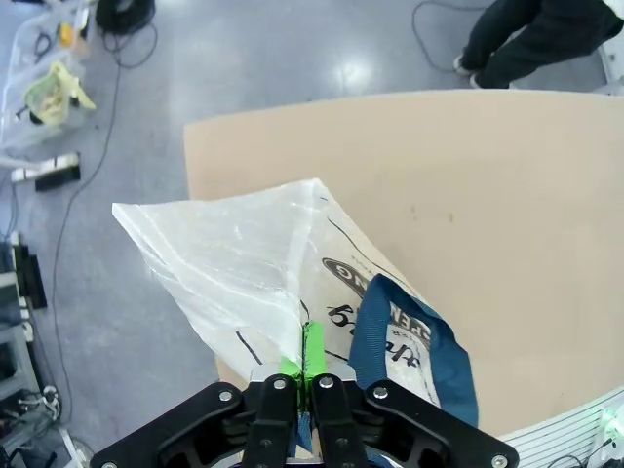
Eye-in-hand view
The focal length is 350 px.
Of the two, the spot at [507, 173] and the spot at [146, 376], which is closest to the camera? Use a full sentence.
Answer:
Of the spot at [507, 173] and the spot at [146, 376], the camera is closer to the spot at [507, 173].
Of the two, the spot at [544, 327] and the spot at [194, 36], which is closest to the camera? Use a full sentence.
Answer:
Of the spot at [544, 327] and the spot at [194, 36], the camera is closer to the spot at [544, 327].
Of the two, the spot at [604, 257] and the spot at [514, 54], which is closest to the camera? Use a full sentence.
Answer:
Of the spot at [604, 257] and the spot at [514, 54], the camera is closer to the spot at [604, 257].
